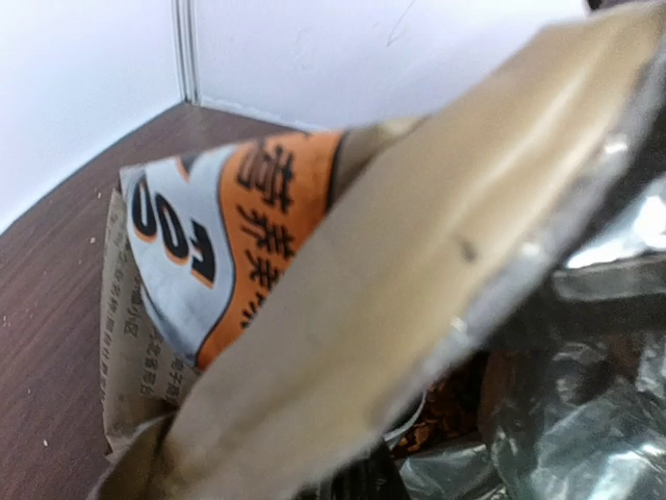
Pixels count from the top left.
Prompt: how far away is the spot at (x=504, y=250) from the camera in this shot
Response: about 3.5 centimetres

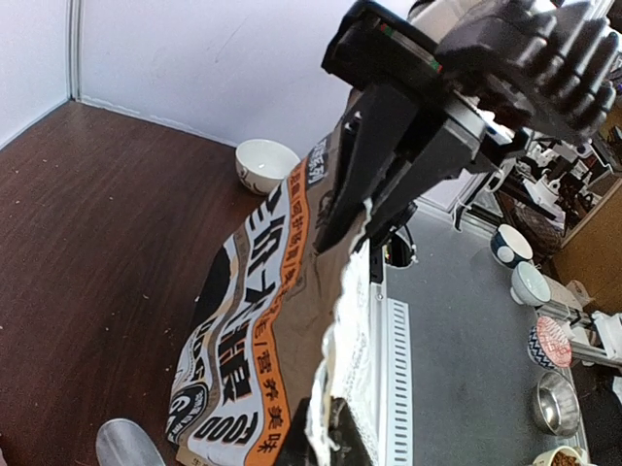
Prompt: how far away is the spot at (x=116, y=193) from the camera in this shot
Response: about 46.1 centimetres

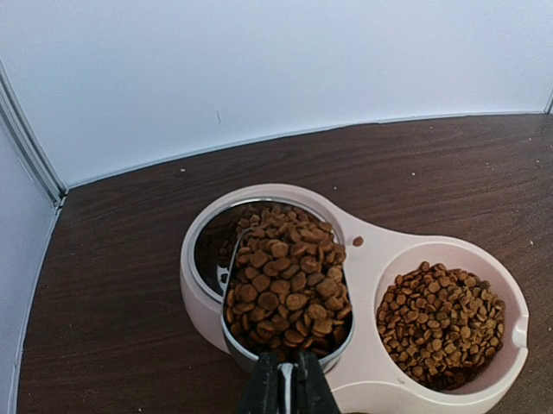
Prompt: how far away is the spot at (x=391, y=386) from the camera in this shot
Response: about 14.3 centimetres

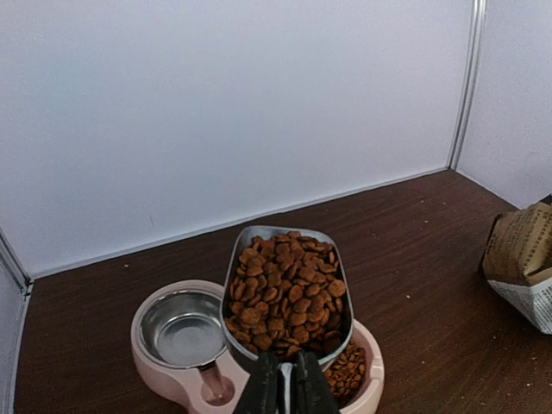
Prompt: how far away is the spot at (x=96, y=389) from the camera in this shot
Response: about 26.0 centimetres

